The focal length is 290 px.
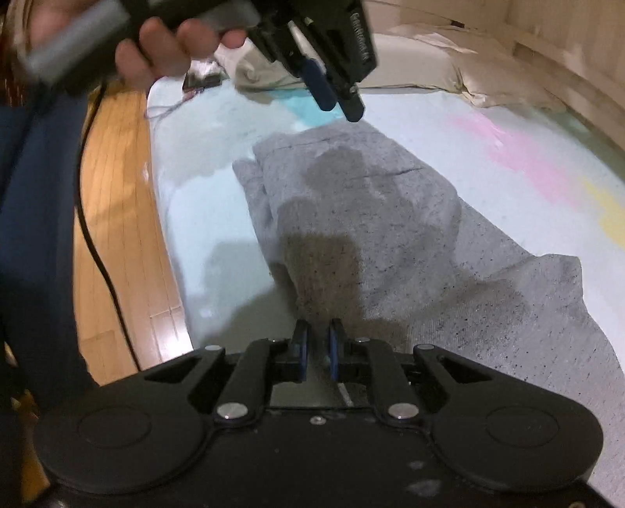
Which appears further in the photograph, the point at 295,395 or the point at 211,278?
the point at 211,278

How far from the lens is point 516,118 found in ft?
1.609

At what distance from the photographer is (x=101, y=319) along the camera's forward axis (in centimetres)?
96.5

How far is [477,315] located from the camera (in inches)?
6.07

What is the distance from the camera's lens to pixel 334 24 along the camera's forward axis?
0.554 ft

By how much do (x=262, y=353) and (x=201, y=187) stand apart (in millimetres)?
227

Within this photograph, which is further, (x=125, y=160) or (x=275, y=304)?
(x=125, y=160)

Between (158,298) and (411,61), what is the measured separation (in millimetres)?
1165

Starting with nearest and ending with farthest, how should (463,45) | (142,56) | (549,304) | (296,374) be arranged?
(296,374) → (142,56) → (549,304) → (463,45)

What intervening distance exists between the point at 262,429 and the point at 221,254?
0.594 feet

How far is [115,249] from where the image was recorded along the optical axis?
1169 millimetres

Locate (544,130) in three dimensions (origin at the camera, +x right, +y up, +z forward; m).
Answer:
(0.532, 0.300, 0.487)

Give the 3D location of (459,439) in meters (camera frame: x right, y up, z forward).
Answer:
(0.027, -0.036, 0.044)

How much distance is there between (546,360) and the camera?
5.17 inches

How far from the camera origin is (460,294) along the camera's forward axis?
0.555 ft

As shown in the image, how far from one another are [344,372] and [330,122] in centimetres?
31.8

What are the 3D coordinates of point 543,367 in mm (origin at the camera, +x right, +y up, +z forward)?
(137, -68, 130)

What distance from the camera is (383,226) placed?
19.7 centimetres

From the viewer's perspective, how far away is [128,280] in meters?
1.072

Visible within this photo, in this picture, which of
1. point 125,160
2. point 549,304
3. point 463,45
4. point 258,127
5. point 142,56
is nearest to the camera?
point 142,56

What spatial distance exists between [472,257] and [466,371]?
145mm

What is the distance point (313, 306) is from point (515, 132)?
539 millimetres

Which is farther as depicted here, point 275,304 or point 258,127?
point 258,127
